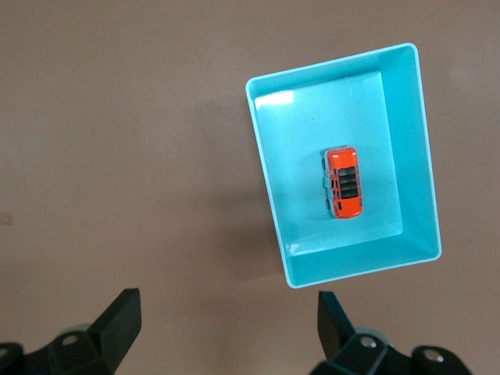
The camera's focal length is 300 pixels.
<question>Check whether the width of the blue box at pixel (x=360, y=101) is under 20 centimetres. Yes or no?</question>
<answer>no</answer>
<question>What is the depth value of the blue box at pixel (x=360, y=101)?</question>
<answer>52.1 centimetres</answer>
